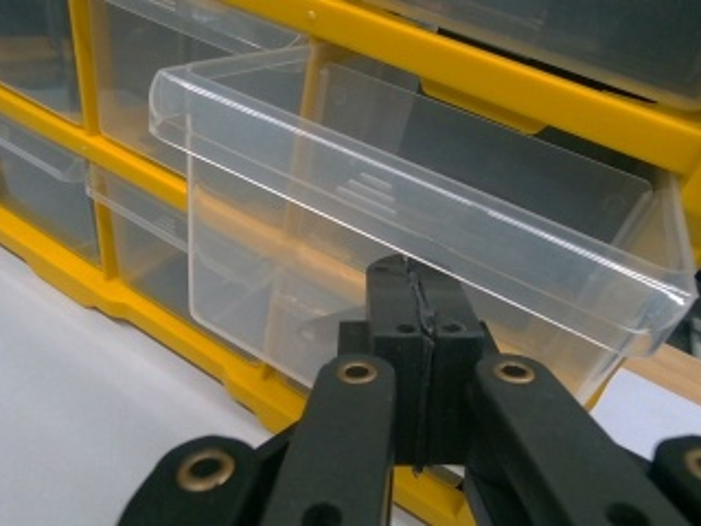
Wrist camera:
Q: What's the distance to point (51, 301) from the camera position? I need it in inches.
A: It's about 12.1 inches away.
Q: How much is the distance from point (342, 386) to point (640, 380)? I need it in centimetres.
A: approx 38.0 centimetres
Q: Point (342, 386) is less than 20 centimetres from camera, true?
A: Yep
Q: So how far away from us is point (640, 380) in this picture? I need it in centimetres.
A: Depth: 36.3 centimetres.
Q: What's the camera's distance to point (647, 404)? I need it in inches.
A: Looks like 13.5 inches.
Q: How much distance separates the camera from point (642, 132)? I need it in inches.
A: Around 4.8 inches.
